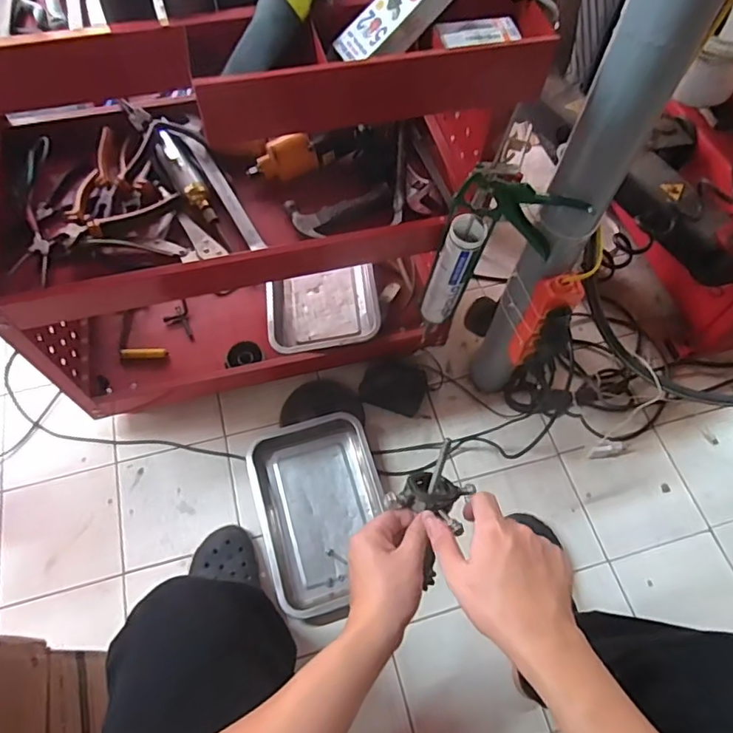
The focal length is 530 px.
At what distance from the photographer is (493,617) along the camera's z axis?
0.375 m

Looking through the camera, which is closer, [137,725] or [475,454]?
[137,725]

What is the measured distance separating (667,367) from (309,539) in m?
0.800

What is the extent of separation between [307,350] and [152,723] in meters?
0.699

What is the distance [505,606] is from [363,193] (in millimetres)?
620

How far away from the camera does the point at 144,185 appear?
2.671ft

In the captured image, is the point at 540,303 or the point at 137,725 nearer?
the point at 137,725

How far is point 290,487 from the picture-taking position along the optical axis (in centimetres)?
96.9

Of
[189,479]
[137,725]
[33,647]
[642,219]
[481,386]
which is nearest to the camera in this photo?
[137,725]

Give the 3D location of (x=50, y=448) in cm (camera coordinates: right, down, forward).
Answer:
(-59.6, 15.4, 100.9)

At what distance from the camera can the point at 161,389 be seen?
3.288 feet

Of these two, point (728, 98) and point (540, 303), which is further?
point (728, 98)

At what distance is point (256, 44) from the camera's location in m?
0.440

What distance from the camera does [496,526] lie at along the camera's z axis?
410 mm

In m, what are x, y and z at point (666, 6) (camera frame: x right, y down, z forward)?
(0.251, -0.302, 0.448)

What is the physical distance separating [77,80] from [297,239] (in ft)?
1.481

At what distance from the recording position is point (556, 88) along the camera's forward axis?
979 mm

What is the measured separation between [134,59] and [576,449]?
1.036 metres

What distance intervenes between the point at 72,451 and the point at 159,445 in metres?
0.157

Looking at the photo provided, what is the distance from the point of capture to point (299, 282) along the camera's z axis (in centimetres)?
111.4

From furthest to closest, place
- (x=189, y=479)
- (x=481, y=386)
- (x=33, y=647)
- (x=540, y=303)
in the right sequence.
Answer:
(x=481, y=386) → (x=189, y=479) → (x=540, y=303) → (x=33, y=647)

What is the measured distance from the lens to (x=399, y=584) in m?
0.425

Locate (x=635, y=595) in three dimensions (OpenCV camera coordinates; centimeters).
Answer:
(45.5, 38.9, 90.6)
